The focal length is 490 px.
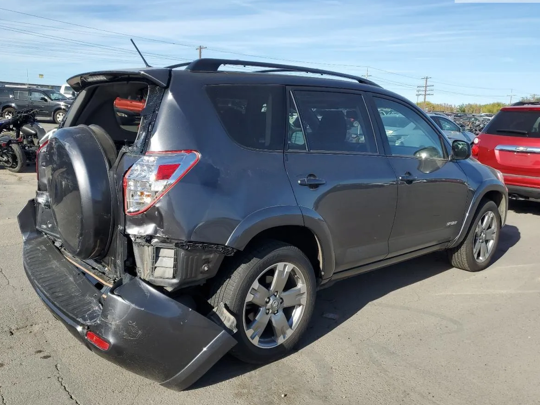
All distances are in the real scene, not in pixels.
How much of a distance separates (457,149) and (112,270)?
335 centimetres

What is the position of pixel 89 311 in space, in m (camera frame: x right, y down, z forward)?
(-1.04, 0.63, 2.83)

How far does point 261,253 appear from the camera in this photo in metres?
3.06

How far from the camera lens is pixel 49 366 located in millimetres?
3139

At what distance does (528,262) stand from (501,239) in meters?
1.05

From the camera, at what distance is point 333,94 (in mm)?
3738

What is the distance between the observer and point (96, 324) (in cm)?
270

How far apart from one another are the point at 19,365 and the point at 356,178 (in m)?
2.58

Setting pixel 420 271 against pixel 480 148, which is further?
pixel 480 148

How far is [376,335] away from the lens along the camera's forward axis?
149 inches

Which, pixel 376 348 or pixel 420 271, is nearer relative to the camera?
pixel 376 348

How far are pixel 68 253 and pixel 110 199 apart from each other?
74 cm

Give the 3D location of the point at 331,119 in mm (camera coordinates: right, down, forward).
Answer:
(456, -619, 3678)

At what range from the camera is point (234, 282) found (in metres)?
2.95

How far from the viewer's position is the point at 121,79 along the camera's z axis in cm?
326

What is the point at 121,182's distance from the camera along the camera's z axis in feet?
9.20

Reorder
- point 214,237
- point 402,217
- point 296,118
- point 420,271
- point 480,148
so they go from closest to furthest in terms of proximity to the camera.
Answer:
point 214,237 → point 296,118 → point 402,217 → point 420,271 → point 480,148

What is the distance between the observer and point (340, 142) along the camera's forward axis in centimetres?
367

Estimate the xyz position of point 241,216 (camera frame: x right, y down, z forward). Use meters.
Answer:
(-0.16, 0.08, 2.88)

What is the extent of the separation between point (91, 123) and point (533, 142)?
6.52m

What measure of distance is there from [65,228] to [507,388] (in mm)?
2954

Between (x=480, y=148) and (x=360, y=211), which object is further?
(x=480, y=148)

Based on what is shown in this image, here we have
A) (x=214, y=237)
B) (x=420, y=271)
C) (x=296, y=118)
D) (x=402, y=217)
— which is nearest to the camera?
(x=214, y=237)
